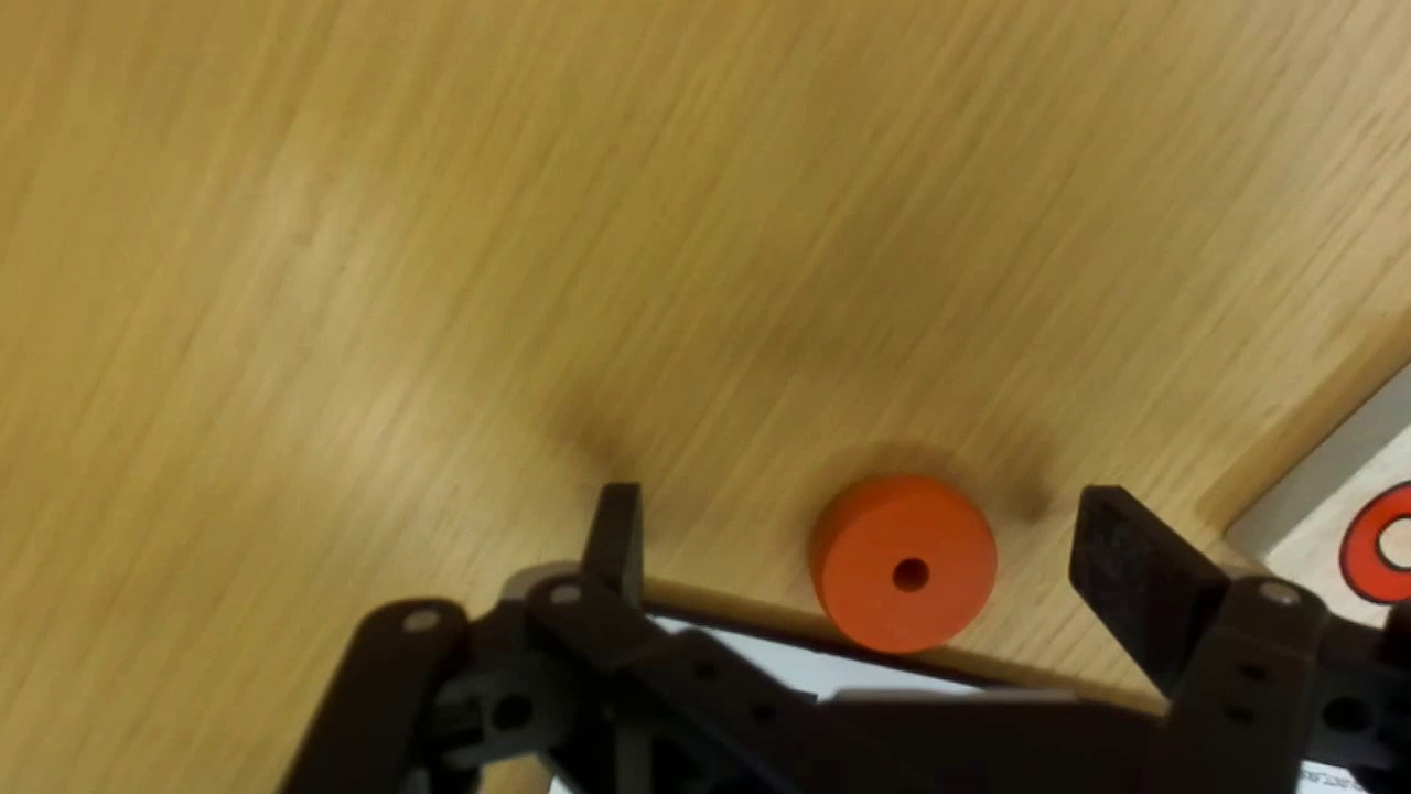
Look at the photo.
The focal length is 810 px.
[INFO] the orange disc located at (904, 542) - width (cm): 3.7
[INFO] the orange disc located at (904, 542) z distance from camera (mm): 158
